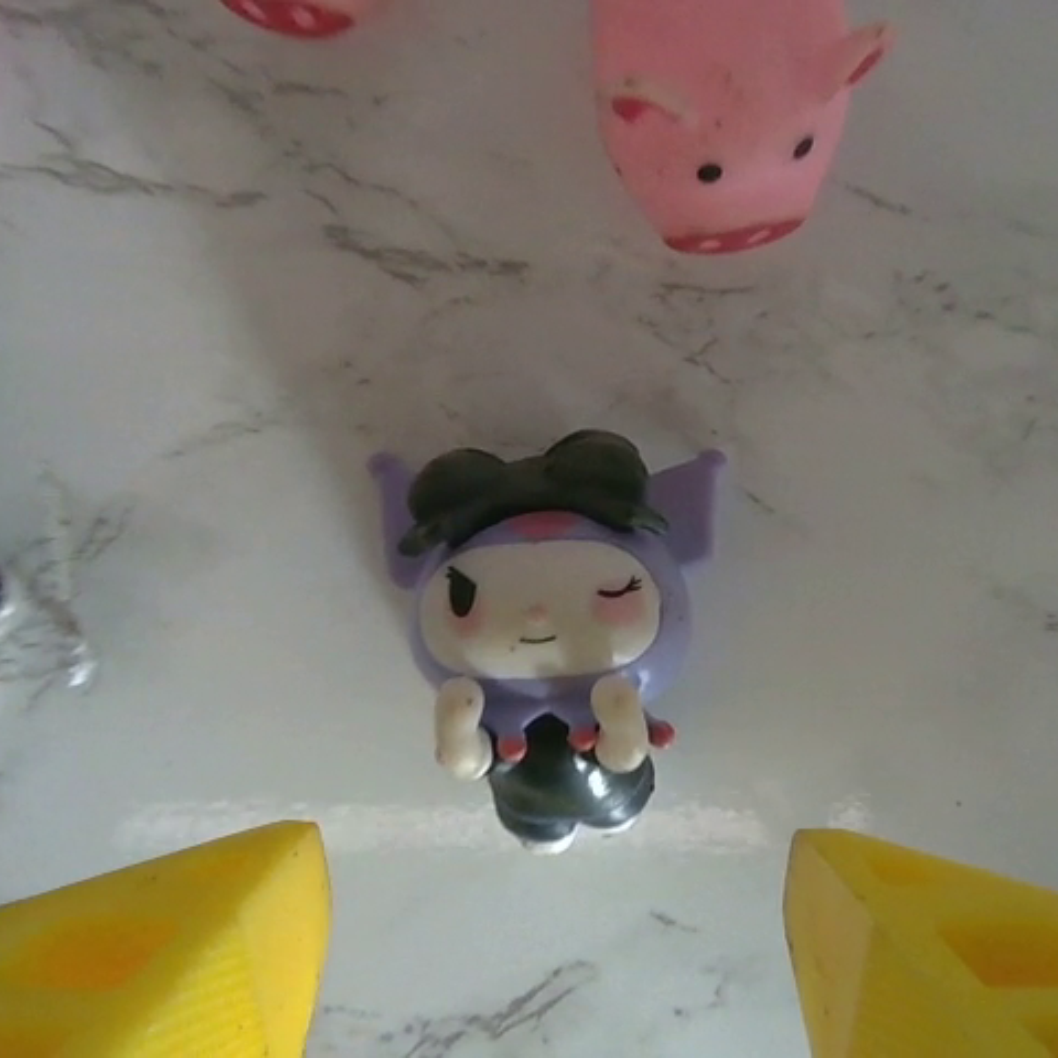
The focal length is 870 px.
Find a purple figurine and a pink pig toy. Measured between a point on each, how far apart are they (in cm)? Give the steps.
Purple figurine: pixel (541, 563), depth ~ 9.9 cm
Pink pig toy: pixel (721, 104), depth ~ 9.6 cm
Gap in the image plane ~ 5.5 cm
Depth gap = 9.9 - 9.6 = 0.3 cm
Total distance = sqrt(gap in the image plane**2 + depth gap**2) = sqrt(5.5**2 + 0.3**2) = 5.5 cm
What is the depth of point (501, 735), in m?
0.101
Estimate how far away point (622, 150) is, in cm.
10.5
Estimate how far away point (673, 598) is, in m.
0.104
